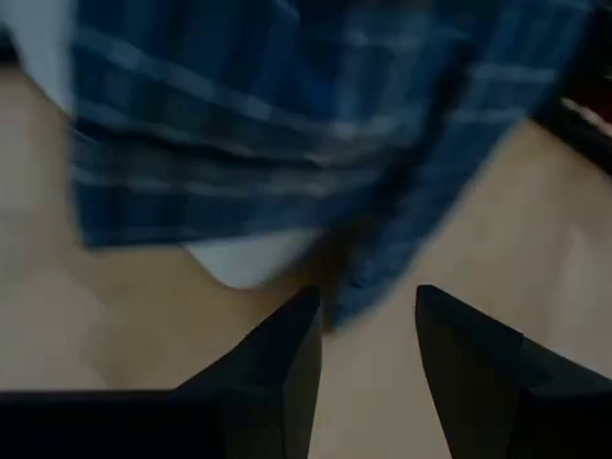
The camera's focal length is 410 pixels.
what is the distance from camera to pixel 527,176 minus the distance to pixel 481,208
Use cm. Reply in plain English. The front-to-back separation from pixel 481,208 back to pixel 527,176 is 7.4 cm.
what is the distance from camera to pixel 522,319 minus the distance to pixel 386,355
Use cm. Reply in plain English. The front-to-back separation from pixel 386,355 back to pixel 522,319 is 6.3 cm.
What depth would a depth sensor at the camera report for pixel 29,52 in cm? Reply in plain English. The camera's distance to pixel 29,52 comes out to 31.2 cm.
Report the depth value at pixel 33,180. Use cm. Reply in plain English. Measured from the camera, pixel 33,180 is 28.5 cm away.
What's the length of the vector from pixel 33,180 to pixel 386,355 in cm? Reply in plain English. The estimated distance from pixel 386,355 to pixel 33,180 is 26.8 cm.
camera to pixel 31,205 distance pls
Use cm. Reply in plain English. The camera sees pixel 31,205 at a depth of 27.4 cm.
